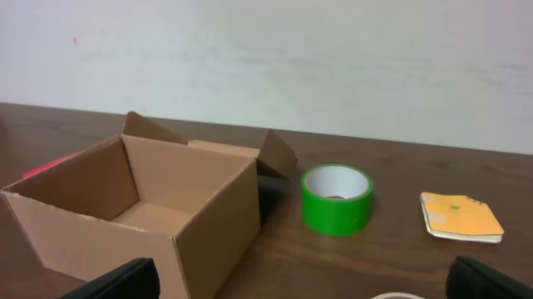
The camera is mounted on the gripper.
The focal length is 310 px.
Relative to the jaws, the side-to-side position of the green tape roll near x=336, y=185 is 4.9 cm right.
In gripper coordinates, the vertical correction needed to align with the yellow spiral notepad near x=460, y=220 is 13.5 cm down.
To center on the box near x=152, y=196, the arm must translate left.
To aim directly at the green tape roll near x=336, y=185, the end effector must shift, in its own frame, down.
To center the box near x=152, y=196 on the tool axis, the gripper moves 19.9 cm left and 13.3 cm down.
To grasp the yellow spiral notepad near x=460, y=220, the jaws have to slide right.
